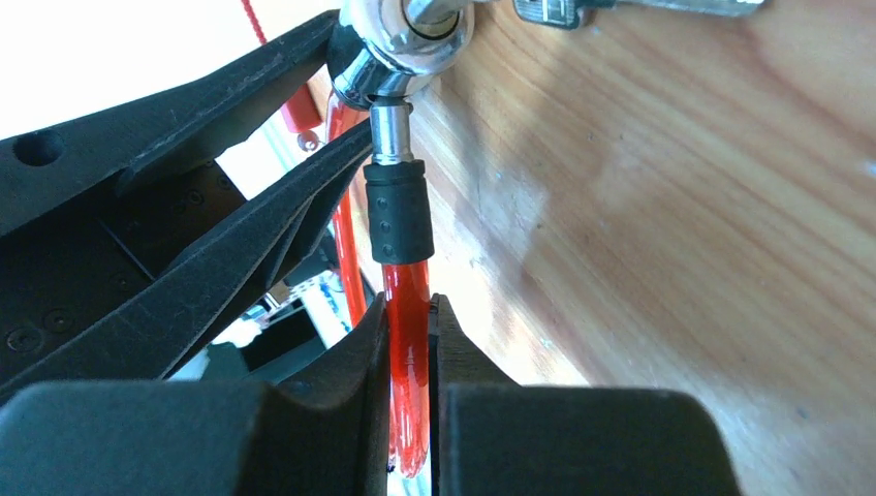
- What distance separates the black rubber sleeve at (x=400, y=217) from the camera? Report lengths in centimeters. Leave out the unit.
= 11.1
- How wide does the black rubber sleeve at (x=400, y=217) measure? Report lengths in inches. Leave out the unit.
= 0.6
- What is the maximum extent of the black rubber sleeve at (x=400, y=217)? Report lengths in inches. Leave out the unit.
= 1.0
